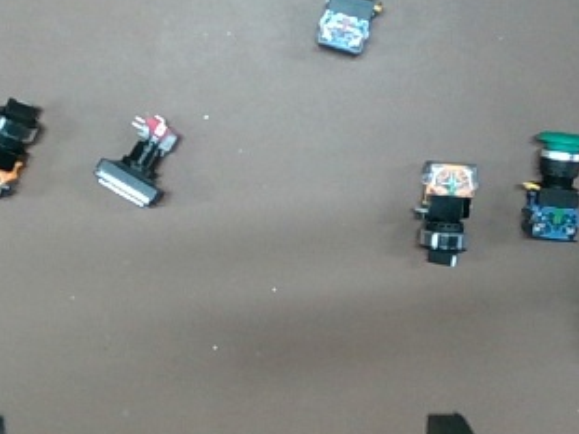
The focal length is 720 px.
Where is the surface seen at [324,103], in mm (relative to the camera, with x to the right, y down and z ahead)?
(27, -88, 552)

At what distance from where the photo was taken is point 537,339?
1.886ft

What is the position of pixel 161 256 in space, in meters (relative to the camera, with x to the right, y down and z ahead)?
(-0.102, 0.031, 0.572)

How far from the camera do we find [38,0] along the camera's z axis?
1.788ft

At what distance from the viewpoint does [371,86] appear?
1.803ft

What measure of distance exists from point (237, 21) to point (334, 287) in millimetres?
220

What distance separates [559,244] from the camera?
564 mm

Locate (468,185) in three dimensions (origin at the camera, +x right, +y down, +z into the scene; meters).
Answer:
(0.131, -0.024, 0.536)

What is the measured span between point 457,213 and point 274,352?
0.592ft

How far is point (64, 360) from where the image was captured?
0.586m

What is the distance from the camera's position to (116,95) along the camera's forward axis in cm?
55.4

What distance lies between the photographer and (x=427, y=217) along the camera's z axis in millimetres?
546

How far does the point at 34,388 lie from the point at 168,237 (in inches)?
6.71

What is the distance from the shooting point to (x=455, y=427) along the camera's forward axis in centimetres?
14.4

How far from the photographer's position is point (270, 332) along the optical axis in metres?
0.579

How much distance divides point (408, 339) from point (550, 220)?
5.56 inches

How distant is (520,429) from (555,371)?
0.178 ft

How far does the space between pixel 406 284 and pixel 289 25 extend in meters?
0.220

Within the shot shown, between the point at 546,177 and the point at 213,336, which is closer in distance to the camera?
the point at 546,177
